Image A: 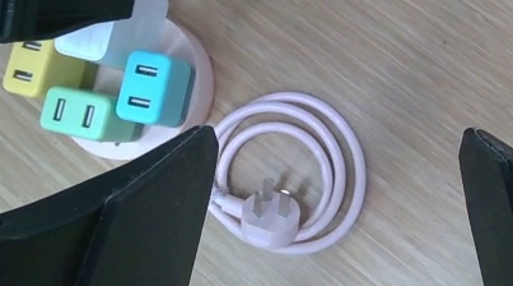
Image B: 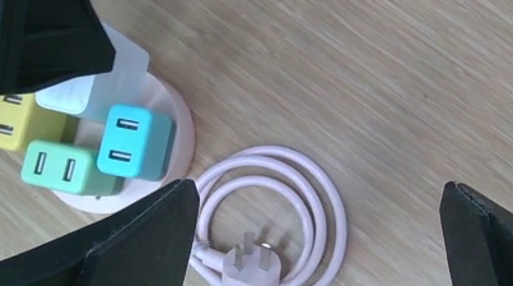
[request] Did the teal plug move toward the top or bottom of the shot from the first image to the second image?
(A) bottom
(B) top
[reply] (A) bottom
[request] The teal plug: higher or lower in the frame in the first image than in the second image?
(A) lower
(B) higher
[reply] (B) higher
